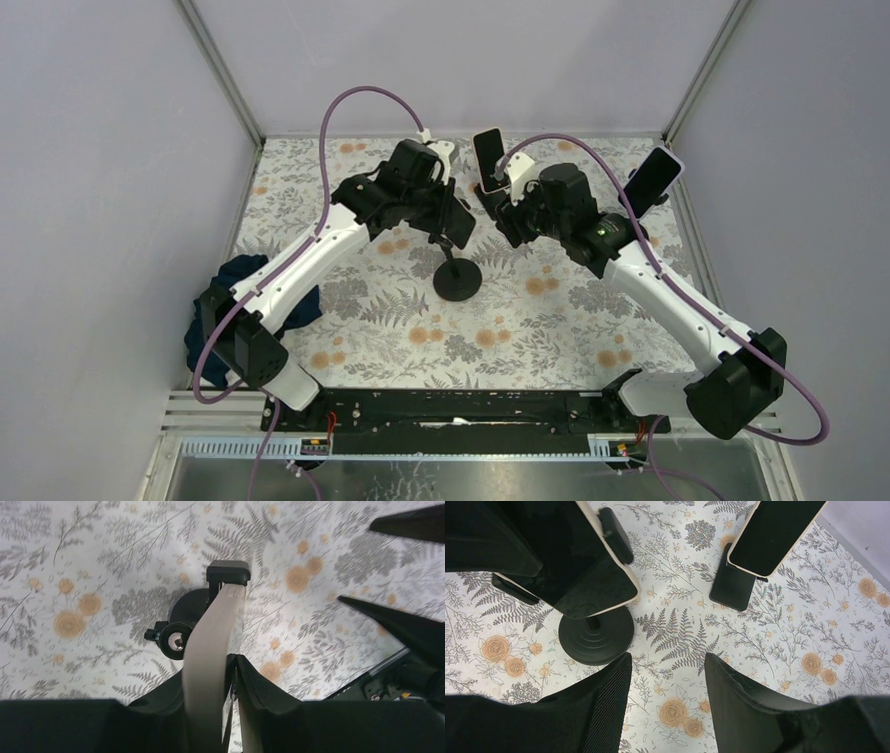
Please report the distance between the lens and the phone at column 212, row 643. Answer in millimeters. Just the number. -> 77
